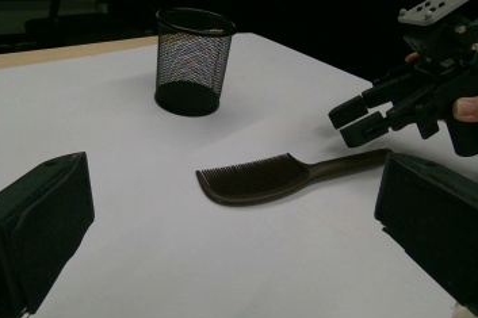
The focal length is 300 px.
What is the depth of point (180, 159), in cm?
28.7
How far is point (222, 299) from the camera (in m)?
0.19
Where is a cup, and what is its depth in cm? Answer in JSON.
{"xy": [197, 31], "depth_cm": 28.6}
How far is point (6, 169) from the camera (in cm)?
23.9
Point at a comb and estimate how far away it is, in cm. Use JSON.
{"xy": [257, 182], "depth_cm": 27.2}
